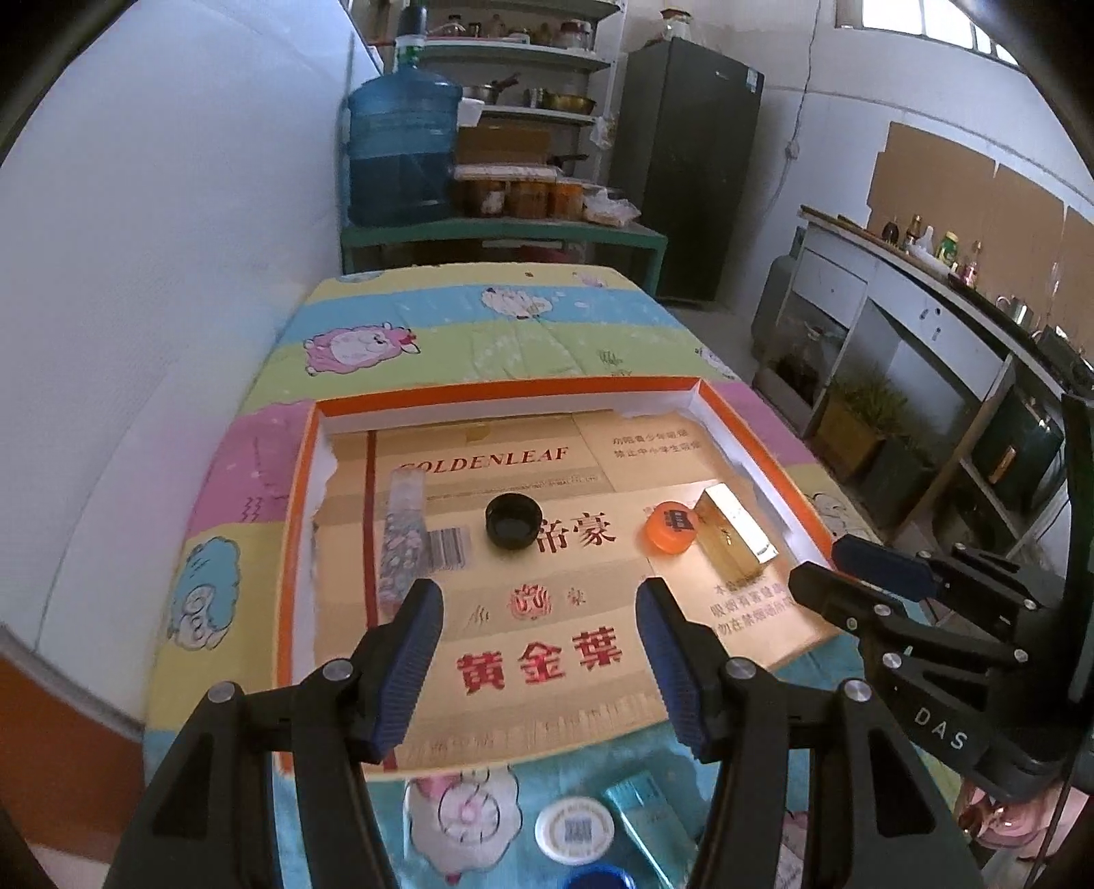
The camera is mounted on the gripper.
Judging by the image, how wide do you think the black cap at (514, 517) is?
The black cap at (514, 517): about 1.2 inches.

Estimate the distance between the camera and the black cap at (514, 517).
Roughly 8.8 inches.

